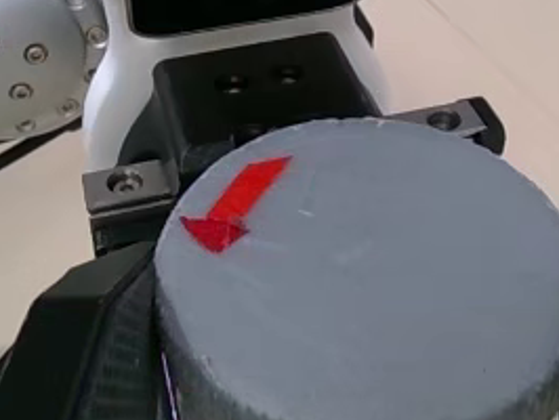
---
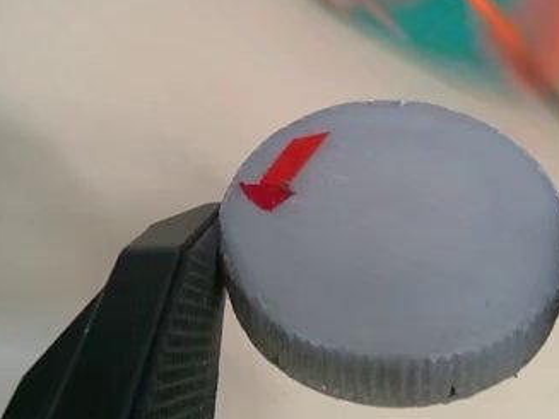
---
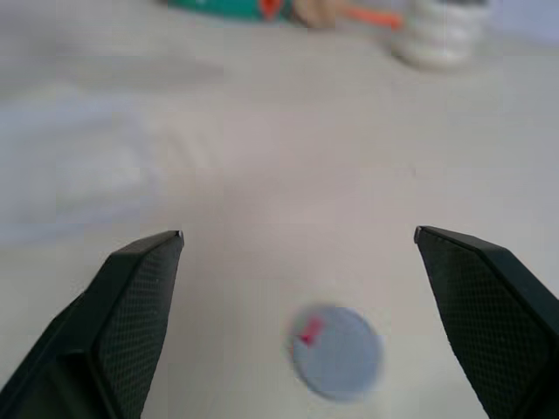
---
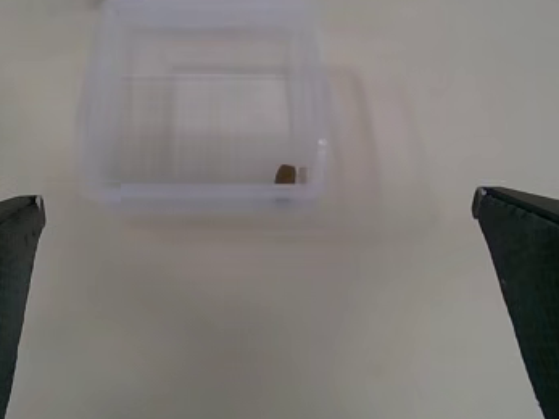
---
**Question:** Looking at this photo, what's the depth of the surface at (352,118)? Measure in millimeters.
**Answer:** 329

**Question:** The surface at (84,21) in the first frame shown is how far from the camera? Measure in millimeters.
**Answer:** 198

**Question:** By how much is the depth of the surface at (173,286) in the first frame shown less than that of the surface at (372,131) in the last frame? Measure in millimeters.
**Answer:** 234

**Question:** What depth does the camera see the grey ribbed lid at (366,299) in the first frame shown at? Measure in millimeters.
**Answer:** 88

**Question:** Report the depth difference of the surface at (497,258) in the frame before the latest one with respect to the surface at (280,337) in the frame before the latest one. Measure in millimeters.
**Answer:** -102

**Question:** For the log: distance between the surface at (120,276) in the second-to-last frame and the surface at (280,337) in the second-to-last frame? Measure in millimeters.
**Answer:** 123

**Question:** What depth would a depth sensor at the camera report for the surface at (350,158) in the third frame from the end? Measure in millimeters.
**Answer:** 101

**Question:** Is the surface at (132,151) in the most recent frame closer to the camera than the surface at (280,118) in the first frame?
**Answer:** No

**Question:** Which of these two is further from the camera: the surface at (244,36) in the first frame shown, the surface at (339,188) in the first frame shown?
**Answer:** surface at (244,36) in the first frame shown

